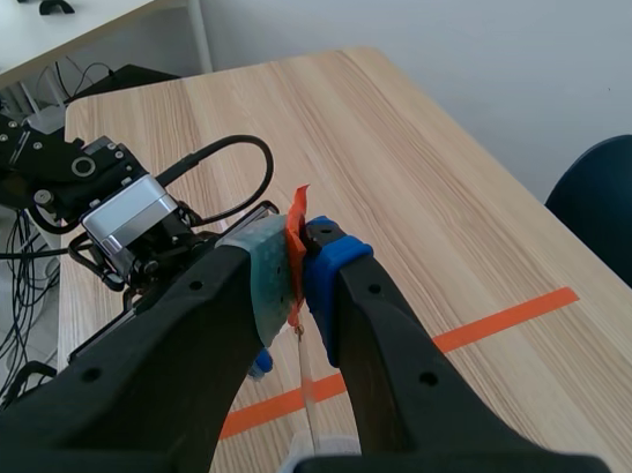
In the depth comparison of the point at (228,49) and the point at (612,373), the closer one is the point at (612,373).
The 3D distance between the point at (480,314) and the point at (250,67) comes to 63.8cm.
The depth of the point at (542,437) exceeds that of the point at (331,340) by 27.5cm.
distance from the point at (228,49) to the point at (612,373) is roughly 128.0cm
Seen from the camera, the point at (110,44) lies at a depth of 140.5cm.
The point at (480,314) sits 46.9cm from the camera.
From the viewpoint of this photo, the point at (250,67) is 86.1cm away.
